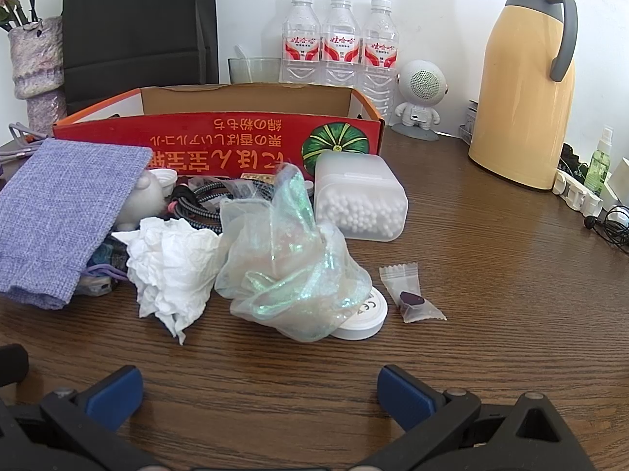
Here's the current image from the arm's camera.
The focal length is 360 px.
1. Confirm or deny: the crinkly plastic bag near (290, 275) is wider than 3 inches. Answer yes or no.
No.
2. Tell me how far it is between the red box near (231, 131) and the crinkly plastic bag near (290, 275). Report lengths in inches.
8
3. Compute the depth of the purple cloth near (59, 207) in camera coordinates. Report lengths in inches.
8
4. Along the viewing direction, how far away is the red box near (231, 131) (inches)?
12
5. depth of the crinkly plastic bag near (290, 275)
Report lengths in inches.
6
